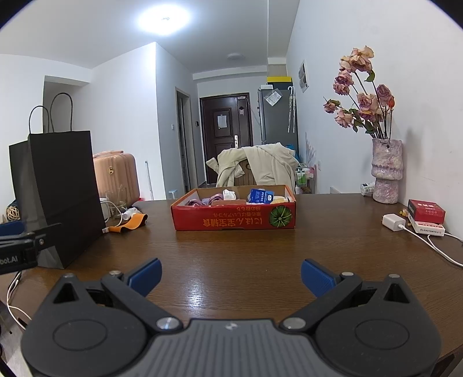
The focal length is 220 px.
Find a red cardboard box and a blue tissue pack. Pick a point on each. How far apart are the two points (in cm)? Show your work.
Red cardboard box: pixel (249, 216), depth ~ 53.1 cm
Blue tissue pack: pixel (257, 195), depth ~ 66.6 cm
Offset in the image plane ~ 7.1 cm
Depth offset = 66.6 - 53.1 = 13.5 cm
Straight-line distance = sqrt(offset in the image plane**2 + depth offset**2) = sqrt(7.1**2 + 13.5**2) = 15.3 cm
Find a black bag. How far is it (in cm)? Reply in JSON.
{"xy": [52, 166], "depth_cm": 36.7}
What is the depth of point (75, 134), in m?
0.452
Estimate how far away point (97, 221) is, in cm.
55.4
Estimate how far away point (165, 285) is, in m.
0.343
